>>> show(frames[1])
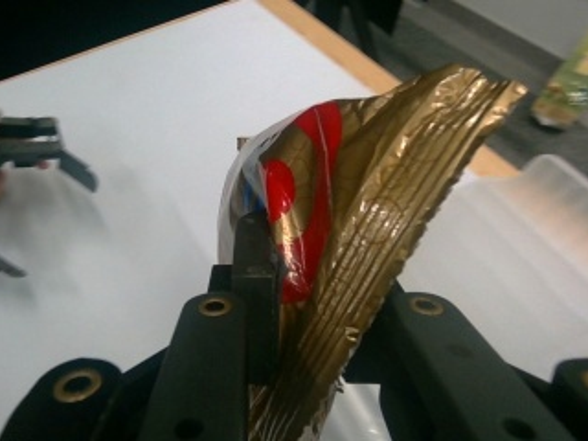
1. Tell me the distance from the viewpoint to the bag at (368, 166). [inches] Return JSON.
{"result_in": 3.0}
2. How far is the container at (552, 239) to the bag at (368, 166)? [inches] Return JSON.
{"result_in": 13.2}
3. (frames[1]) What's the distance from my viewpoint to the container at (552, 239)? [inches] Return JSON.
{"result_in": 13.6}
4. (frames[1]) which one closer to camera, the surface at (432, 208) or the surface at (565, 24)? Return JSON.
{"result": "surface at (432, 208)"}
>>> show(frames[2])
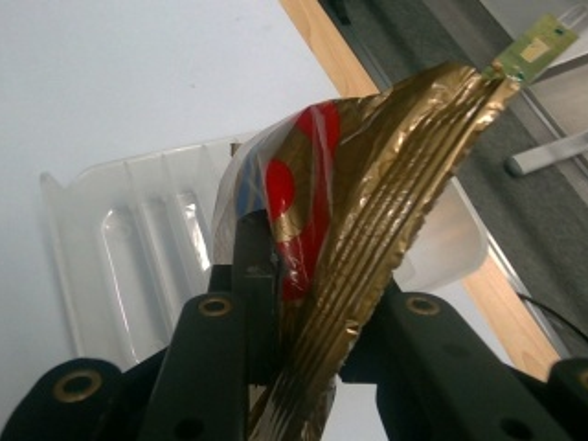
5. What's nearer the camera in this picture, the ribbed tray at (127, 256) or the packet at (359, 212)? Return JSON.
{"result": "packet"}
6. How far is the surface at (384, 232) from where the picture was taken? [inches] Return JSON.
{"result_in": 2.8}
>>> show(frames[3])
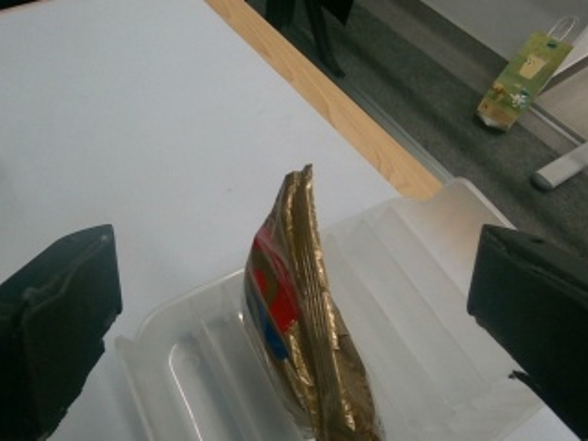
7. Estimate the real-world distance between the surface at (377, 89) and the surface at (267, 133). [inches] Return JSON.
{"result_in": 45.0}
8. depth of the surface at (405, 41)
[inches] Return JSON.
{"result_in": 62.7}
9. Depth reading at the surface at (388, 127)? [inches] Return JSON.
{"result_in": 52.4}
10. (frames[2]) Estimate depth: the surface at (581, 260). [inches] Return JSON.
{"result_in": 48.2}
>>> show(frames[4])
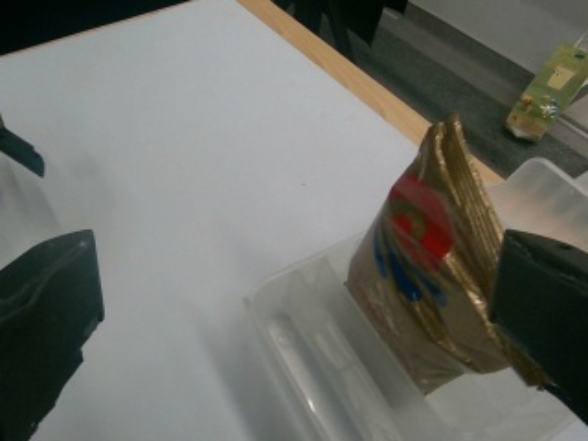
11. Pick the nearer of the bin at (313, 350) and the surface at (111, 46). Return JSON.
{"result": "bin at (313, 350)"}
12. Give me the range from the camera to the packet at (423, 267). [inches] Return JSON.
{"result_in": 6.8}
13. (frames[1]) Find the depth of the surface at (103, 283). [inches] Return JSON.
{"result_in": 13.3}
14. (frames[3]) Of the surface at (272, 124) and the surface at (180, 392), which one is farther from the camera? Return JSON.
{"result": "surface at (272, 124)"}
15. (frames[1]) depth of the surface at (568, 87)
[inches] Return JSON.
{"result_in": 51.2}
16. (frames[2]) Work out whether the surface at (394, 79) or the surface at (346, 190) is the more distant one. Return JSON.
{"result": "surface at (394, 79)"}
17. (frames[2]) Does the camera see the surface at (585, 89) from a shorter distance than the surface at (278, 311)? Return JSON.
{"result": false}
